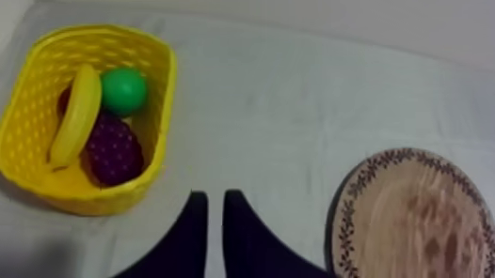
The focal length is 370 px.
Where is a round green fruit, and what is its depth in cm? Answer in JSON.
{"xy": [123, 91], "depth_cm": 44.7}
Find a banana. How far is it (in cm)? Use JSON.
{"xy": [76, 116], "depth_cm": 41.0}
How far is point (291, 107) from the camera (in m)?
0.544
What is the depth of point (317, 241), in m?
0.428
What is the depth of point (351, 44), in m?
0.633
